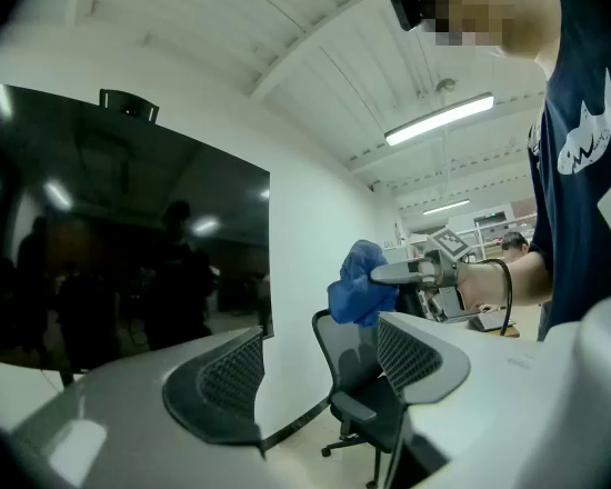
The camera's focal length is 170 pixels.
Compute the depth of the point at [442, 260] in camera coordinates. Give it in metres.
0.215 metres, roughly.
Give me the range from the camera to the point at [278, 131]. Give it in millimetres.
The depth is 1400 millimetres.
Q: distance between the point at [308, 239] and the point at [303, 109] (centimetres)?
Roughly 138.9 centimetres.
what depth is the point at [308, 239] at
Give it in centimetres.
Somewhere near 146.2 centimetres.
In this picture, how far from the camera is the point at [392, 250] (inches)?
87.7 inches or so.
